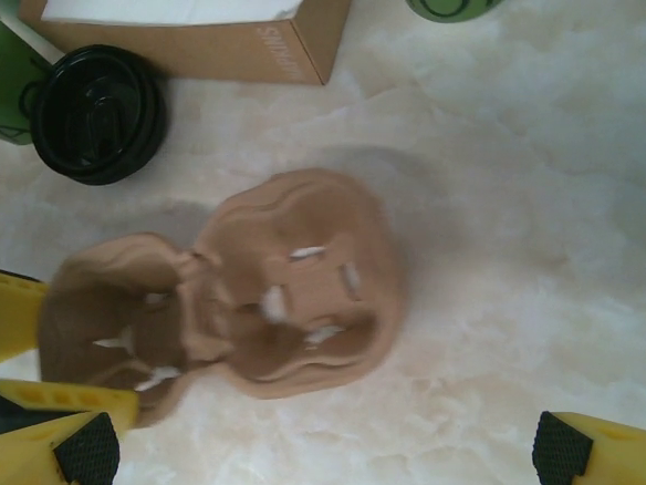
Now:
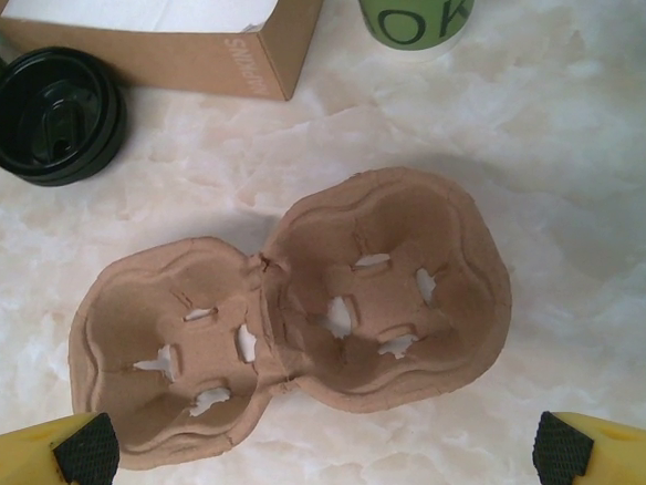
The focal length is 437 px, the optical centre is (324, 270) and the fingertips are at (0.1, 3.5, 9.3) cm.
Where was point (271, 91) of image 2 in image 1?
[307, 76]
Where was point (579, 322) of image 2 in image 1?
[640, 316]
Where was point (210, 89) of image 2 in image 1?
[247, 77]
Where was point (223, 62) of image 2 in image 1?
[257, 50]
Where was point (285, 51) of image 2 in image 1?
[320, 34]
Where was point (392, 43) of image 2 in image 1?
[432, 17]
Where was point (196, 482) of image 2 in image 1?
[249, 467]
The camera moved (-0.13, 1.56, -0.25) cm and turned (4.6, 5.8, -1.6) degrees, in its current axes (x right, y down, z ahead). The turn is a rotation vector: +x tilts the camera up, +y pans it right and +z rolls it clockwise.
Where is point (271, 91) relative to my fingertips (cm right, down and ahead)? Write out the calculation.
Match in image 1: (307, 76)
Lens distortion: small
With the camera's turn undone = (307, 76) rotated by (-4.6, -5.8, 1.6) degrees = (268, 114)
Parallax in y = 114 - 91 = 23 px
Pixels from centre = 114 - 270 = -156 px
Depth = (focal length * move down - pixels from centre * move ahead) / parallax = (437 * 1.56 - (-156) * (-0.25)) / 23 = (681.72 - 39) / 23 = 642.72 / 23 = 27.9 cm
Right of the camera = (x - centre x) * depth / focal length = (271 - 324) * 27.9 / 437 = -3.4 cm
Down from the camera = (y - centre y) * depth / focal length = (91 - 270) * 27.9 / 437 = -11.4 cm
Offset = (right, down, depth) - fingertips = (-3.4, -11.4, 27.9) - (0.1, 3.5, 9.3) = (-3.5, -14.9, 18.6) cm
Would the fingertips close on that exact spot? no
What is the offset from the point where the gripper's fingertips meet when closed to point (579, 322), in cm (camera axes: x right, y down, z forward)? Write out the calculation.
Match in image 1: (640, 316)
Lens distortion: small
With the camera's turn undone = (640, 316) rotated by (-4.6, -5.8, 1.6) degrees = (579, 356)
Parallax in y = 356 - 322 = 34 px
Pixels from centre = 356 - 270 = 86 px
Depth = (focal length * move down - pixels from centre * move ahead) / parallax = (437 * 1.56 - 86 * (-0.25)) / 34 = (681.72 - (-21.5)) / 34 = 703.22 / 34 = 20.7 cm
Right of the camera = (x - centre x) * depth / focal length = (579 - 324) * 20.7 / 437 = 12.1 cm
Down from the camera = (y - centre y) * depth / focal length = (322 - 270) * 20.7 / 437 = 2.5 cm
Offset = (right, down, depth) - fingertips = (12.1, 2.5, 20.7) - (0.1, 3.5, 9.3) = (12.0, -1.0, 11.4) cm
Would the fingertips close on that exact spot? no
